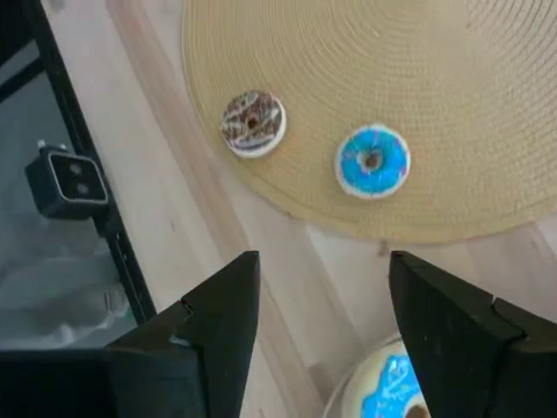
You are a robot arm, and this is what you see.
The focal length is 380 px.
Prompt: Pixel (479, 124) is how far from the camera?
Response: 239 millimetres from the camera.

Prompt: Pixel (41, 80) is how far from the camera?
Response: 370 millimetres from the camera.

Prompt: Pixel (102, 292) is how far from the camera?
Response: 325 millimetres from the camera.

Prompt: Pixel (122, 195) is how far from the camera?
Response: 326 millimetres from the camera.

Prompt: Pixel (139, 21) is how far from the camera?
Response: 335 millimetres from the camera.

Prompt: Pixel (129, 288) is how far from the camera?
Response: 317 millimetres from the camera.

